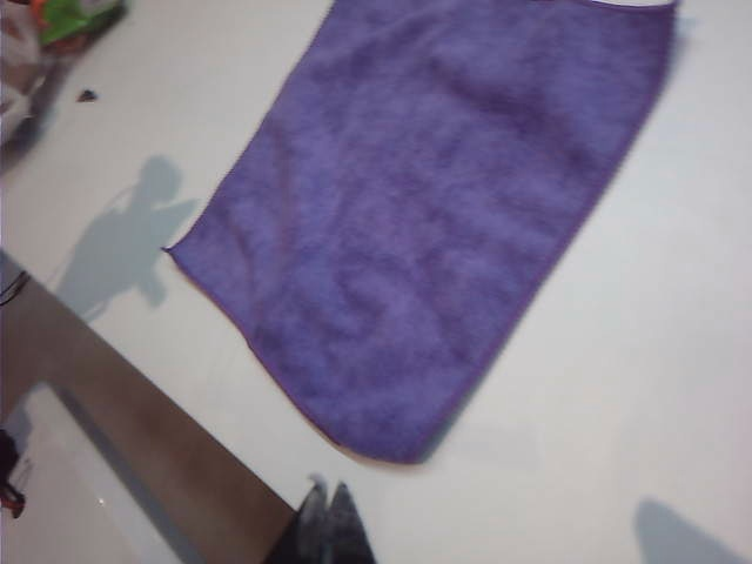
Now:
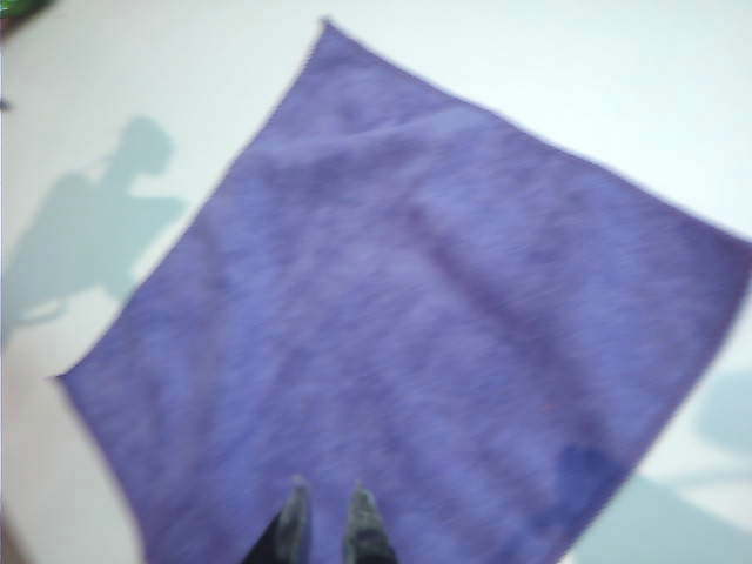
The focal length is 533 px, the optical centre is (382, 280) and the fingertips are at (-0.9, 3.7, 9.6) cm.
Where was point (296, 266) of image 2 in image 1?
[347, 129]
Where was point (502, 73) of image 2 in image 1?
out of view
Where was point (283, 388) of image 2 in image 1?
[346, 209]
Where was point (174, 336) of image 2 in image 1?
[257, 202]
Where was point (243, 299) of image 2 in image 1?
[309, 158]
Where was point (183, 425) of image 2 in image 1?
[270, 253]
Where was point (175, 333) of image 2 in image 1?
[257, 200]
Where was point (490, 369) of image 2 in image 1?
[501, 148]
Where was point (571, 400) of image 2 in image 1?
[563, 145]
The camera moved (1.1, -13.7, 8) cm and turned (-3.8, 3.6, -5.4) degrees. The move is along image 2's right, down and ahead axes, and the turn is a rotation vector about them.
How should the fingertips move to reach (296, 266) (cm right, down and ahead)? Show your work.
Same point in image 1: (347, 129)
Lens distortion: small
Corrected for the turn = (347, 129) rotated by (3.8, -3.6, 5.4) degrees = (329, 85)
Parallax in y = 85 − 266 = -181 px
Pixels from centre = 85 − 280 = -195 px
Depth = (focal length × move down − pixels from centre × move ahead) / parallax = (533 × (-13.7) − (-195) × 8) / (-181) = (-7302.1 − (-1560)) / (-181) = -5742.1 / (-181) = 31.7 cm
Right of the camera = (x − centre x) × depth / focal length = (296 − 382) × 31.7 / 533 = -5.1 cm
Down from the camera = (y − centre y) × depth / focal length = (266 − 280) × 31.7 / 533 = -0.8 cm
Offset = (right, down, depth) − fingertips = (-5.1, -0.8, 31.7) − (-0.9, 3.7, 9.6) = (-4.2, -4.5, 22.1) cm
Between the fingers? no
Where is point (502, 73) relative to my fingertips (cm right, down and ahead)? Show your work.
Same point in image 1: out of view, so can't triangulate
Depth by eye ≈ 29.4 cm
Right of the camera = (x − centre x) × depth / focal length = (502 − 382) × 29.4 / 533 = 6.6 cm
Down from the camera = (y − centre y) × depth / focal length = (73 − 280) × 29.4 / 533 = -11.4 cm
Offset = (right, down, depth) − fingertips = (6.6, -11.4, 29.4) − (-0.9, 3.7, 9.6) = (7.5, -15.1, 19.8) cm
Between the fingers? no
